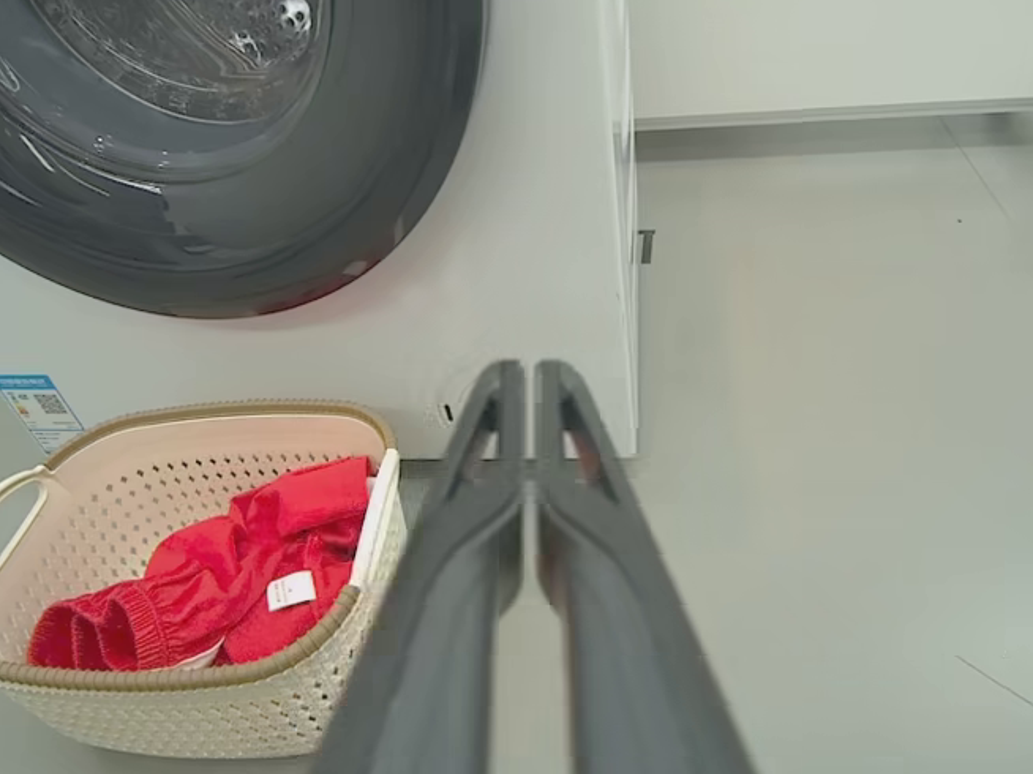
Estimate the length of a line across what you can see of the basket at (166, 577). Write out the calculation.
Actual size ≈ 23.2 cm
Endpoints: (166, 411), (166, 755)
Apparent size = 755 − 411 = 344 px
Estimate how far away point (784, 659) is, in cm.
49.6
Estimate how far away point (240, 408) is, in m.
0.571
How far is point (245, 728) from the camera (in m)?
0.437
